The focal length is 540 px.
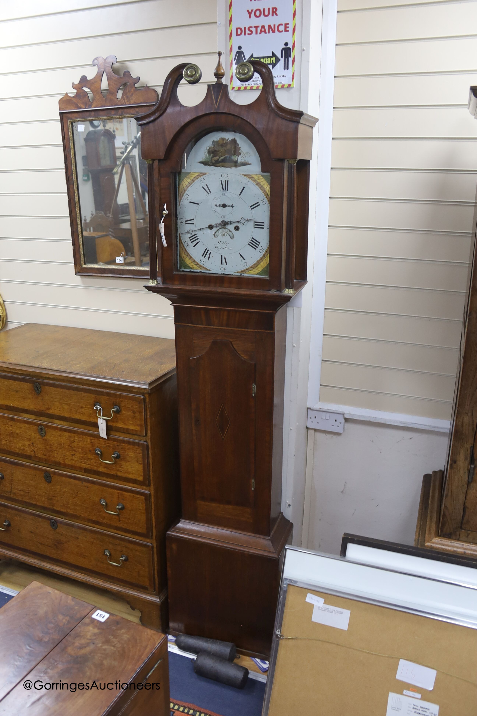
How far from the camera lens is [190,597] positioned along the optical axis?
6.81 feet

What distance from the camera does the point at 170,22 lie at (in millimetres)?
2068

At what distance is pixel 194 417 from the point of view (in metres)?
1.89

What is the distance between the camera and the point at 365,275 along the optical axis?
205 cm

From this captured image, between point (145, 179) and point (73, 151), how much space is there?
0.37 m

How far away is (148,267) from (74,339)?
0.47 metres

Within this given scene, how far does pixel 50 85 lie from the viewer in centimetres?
232

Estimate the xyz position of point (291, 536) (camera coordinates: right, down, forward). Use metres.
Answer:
(0.22, 0.73, 2.20)

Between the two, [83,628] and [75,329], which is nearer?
[83,628]

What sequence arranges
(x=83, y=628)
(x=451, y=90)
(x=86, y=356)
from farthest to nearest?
(x=86, y=356) → (x=451, y=90) → (x=83, y=628)

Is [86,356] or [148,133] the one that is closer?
[148,133]

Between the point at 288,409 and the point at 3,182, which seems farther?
the point at 3,182

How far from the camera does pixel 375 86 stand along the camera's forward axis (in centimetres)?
187

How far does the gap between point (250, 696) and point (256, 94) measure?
2095 mm

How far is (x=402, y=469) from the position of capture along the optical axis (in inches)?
86.1

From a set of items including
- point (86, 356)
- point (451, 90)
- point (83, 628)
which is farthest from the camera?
point (86, 356)

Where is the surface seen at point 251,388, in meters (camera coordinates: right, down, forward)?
(0.04, 0.10, 1.79)

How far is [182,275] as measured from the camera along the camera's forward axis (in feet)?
5.65

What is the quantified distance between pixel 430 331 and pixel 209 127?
1086 mm

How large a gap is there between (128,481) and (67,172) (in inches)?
53.4

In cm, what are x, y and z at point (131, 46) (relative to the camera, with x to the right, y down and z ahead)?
(-43, -125, 214)

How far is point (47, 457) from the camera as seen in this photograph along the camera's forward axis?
219cm

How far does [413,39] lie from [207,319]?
117 centimetres
